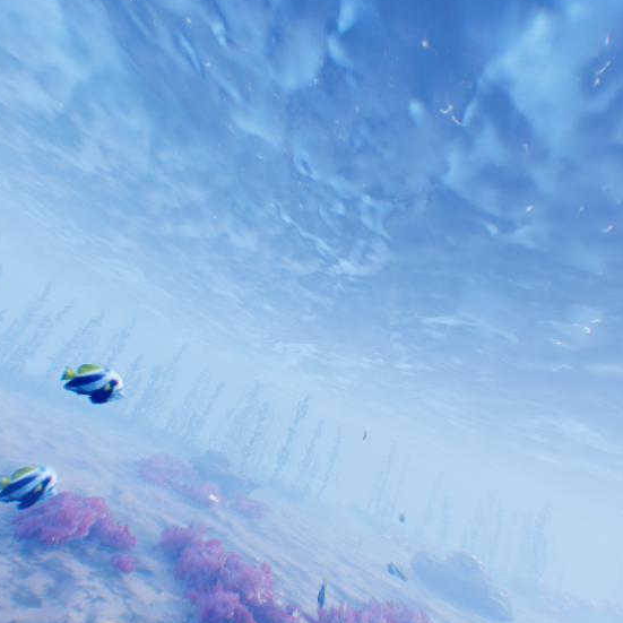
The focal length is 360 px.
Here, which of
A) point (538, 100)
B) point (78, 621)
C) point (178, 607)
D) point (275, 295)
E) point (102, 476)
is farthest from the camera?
point (275, 295)

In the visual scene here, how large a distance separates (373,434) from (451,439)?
2856 cm

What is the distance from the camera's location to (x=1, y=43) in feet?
47.6

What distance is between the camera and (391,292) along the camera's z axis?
63.3 ft

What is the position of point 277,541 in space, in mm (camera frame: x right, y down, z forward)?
(-1354, 9260, 14216)

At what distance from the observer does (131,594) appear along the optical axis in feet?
21.1

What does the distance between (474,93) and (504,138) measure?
1519 mm

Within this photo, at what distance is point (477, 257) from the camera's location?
1421cm

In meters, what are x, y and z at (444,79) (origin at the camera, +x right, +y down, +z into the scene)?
(3.30, -5.69, 9.11)

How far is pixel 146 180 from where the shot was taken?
63.1ft

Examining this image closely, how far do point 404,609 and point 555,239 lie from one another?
1233 centimetres

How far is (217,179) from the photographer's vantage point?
16618 mm

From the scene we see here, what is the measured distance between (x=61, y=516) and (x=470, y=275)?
50.6 feet

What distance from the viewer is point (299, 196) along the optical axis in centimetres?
1535

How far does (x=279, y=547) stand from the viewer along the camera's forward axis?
527 inches

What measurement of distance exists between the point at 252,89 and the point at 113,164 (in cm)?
1121

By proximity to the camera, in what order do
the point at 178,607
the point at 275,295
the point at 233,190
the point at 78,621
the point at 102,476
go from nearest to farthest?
the point at 78,621 < the point at 178,607 < the point at 102,476 < the point at 233,190 < the point at 275,295

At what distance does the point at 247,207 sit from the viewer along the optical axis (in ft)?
58.0

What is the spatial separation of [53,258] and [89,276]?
4286mm

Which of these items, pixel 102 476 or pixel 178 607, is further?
pixel 102 476

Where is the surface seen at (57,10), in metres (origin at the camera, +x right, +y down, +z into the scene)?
(-8.08, -9.55, 12.10)

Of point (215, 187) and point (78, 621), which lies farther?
point (215, 187)
